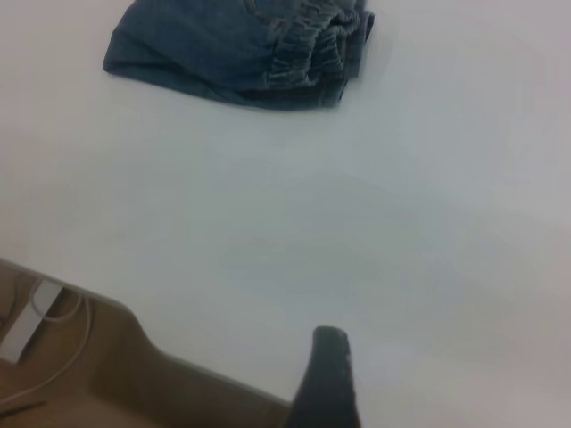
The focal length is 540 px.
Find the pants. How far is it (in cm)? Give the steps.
Position in the image: (206, 45)
Edge pixels: (105, 55), (361, 55)
Size in the image = 361 - 105 = 256 px
True size ≈ 29.3 cm
Distance = focal length · true size / size in the image = 540 · 29.3 / 256 = 61.8 cm
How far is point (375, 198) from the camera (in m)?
0.524
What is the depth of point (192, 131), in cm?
57.7
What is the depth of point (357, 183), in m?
0.534
